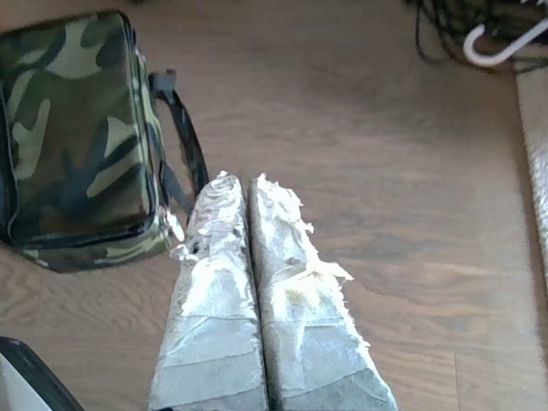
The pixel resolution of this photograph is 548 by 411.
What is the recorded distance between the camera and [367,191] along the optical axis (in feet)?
2.499

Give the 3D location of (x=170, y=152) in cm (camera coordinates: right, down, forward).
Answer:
(-17.0, -8.6, 73.4)

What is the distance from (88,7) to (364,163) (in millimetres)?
559

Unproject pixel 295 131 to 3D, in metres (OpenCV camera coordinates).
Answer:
(0.031, -0.122, 0.778)

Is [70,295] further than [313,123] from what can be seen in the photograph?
No

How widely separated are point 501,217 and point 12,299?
0.773m

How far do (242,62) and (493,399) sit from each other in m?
0.651

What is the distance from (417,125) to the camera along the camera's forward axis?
808mm

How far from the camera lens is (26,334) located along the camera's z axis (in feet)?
2.053

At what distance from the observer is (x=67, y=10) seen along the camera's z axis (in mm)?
788

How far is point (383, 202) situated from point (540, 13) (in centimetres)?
43.4

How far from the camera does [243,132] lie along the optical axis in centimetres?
76.6

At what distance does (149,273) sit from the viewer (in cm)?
67.7

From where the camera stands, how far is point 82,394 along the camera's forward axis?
0.615 m

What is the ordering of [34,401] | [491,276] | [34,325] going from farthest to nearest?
[491,276] → [34,325] → [34,401]

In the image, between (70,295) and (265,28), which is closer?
(70,295)

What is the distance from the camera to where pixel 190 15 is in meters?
0.817

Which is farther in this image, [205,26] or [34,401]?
[205,26]

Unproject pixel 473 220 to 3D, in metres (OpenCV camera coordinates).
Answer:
(0.308, 0.025, 0.770)

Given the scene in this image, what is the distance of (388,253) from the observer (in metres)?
0.735

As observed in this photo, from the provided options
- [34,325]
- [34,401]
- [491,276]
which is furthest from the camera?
[491,276]

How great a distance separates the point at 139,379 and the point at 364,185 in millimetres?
460

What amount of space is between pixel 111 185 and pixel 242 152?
271 mm
